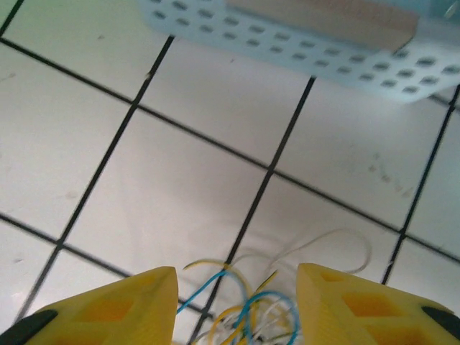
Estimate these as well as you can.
<question>The blue basket at (x=287, y=37): nearer than 0.32 meters to the end effector's fingertips? Answer yes or no.</question>
<answer>yes</answer>
